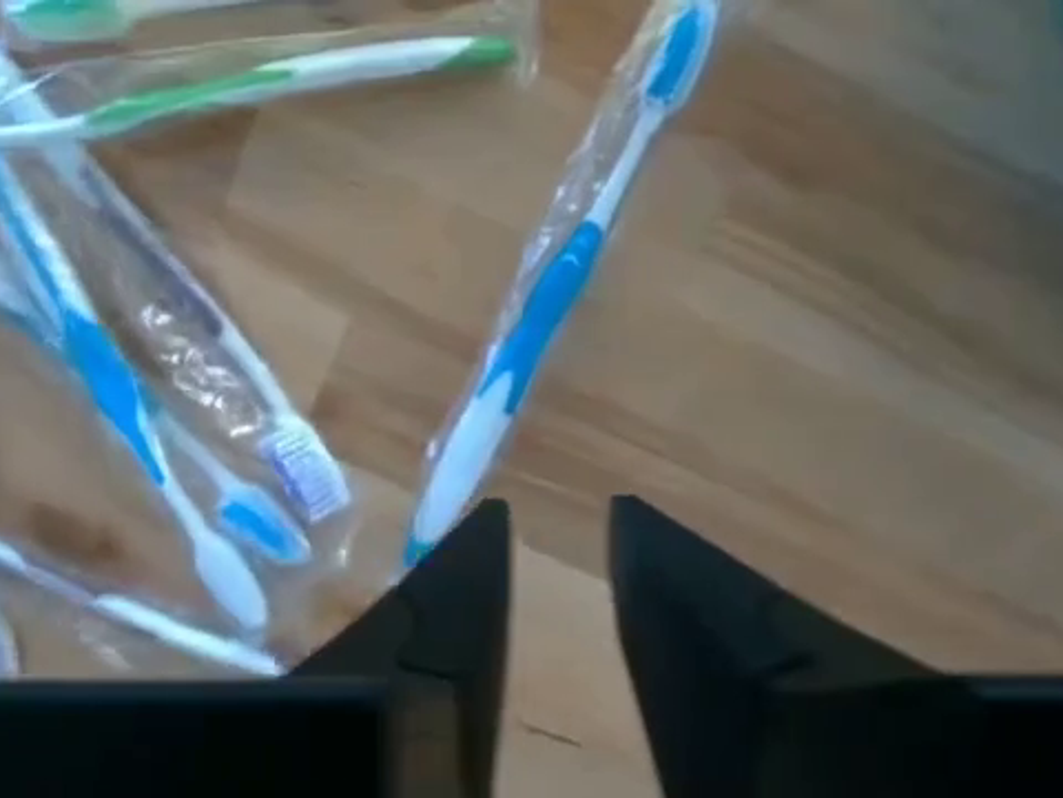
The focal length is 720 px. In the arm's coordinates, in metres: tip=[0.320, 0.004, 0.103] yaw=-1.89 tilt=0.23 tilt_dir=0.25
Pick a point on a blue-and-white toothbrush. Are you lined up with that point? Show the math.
Blue-and-white toothbrush: at (680, 56)
Where the gripper would land: (581, 400)
Gap right in the picture ~ 0.025 m
Gap up in the picture ~ 0.094 m
Picture right, in the arm's axes = (cos(yaw), sin(yaw)) = (cos(-1.89), sin(-1.89)) = (-0.314, -0.949)
Picture up, in the arm's axes = (-sin(yaw), cos(yaw)) = (0.949, -0.314)
Move = gap right * picture right + gap up * picture up = 0.025 * (-0.314, -0.949) + 0.094 * (0.949, -0.314) = (0.081, -0.053) m
Goal = tip + move = (0.320, 0.004) + (0.081, -0.053) = (0.401, -0.049) m
Distance to move = sqrt(0.081**2 + (-0.053)**2) = 0.097 m
Lined up (within 0.02 m)? 0.097 >= 0.02, so no
